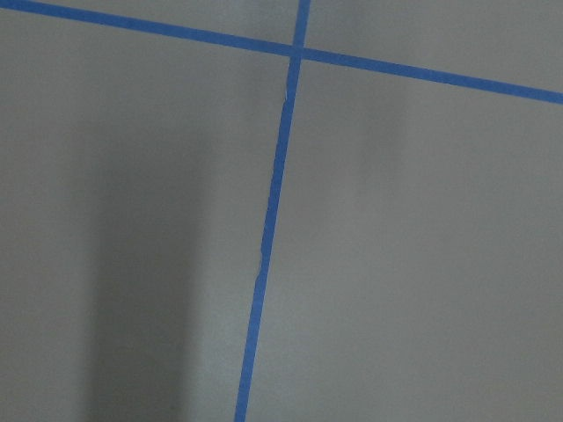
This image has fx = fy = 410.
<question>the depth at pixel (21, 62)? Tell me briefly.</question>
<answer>13.8 in from the camera.</answer>
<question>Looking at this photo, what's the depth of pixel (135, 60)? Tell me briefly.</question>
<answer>About 14.0 in.</answer>
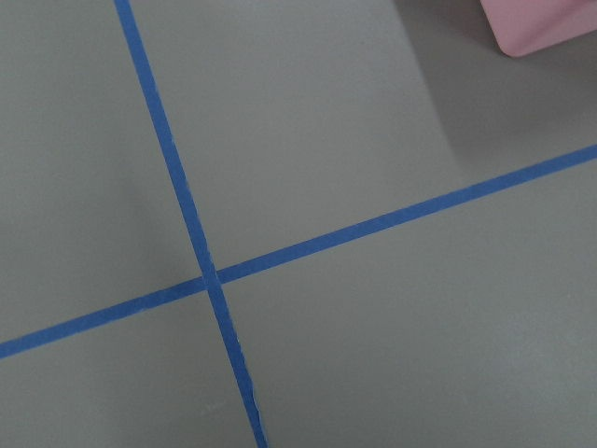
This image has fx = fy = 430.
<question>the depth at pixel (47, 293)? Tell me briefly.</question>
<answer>11.6 in from the camera.</answer>
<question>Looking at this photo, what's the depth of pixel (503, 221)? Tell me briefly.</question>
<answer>About 12.3 in.</answer>
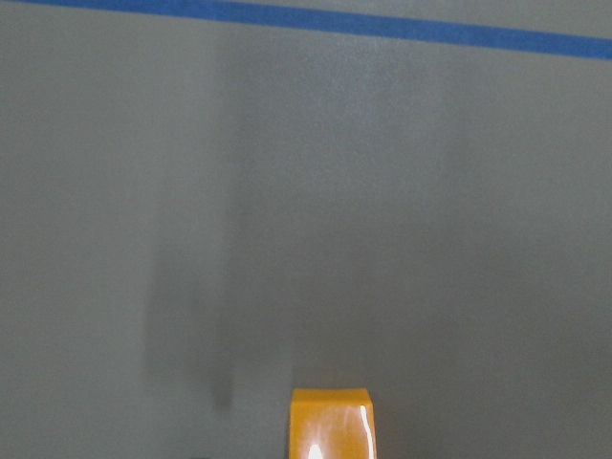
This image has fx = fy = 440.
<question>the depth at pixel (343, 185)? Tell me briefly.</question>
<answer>7.7 in from the camera.</answer>
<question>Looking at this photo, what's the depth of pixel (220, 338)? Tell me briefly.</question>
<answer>About 7.5 in.</answer>
